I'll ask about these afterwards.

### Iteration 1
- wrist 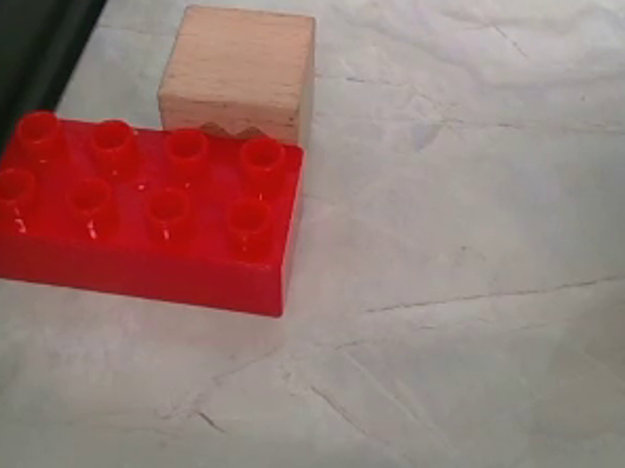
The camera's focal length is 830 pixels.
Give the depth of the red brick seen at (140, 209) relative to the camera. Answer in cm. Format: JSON {"answer_cm": 16.7}
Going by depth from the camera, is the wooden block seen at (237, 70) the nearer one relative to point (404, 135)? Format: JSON {"answer": true}
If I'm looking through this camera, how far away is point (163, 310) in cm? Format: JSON {"answer_cm": 17.5}
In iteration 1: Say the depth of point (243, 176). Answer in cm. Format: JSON {"answer_cm": 17.0}

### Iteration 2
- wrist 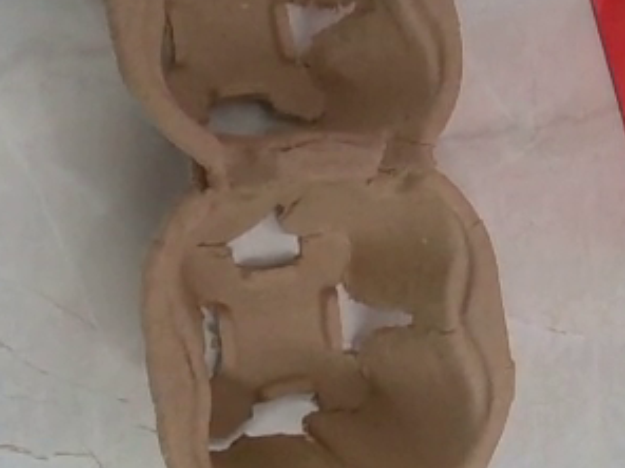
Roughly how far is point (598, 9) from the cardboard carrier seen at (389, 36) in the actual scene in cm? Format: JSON {"answer_cm": 11.9}
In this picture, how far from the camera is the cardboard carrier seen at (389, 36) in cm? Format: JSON {"answer_cm": 24.2}
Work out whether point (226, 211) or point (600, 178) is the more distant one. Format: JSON {"answer": "point (600, 178)"}
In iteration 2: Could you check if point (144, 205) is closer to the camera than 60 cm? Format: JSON {"answer": true}
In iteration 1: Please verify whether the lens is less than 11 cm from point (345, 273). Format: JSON {"answer": false}
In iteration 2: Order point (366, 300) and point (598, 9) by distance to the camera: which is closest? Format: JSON {"answer": "point (366, 300)"}
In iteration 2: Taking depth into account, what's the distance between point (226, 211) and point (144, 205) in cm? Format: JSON {"answer_cm": 3.1}
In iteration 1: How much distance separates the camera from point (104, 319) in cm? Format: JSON {"answer_cm": 17.3}
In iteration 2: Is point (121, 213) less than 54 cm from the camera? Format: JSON {"answer": true}
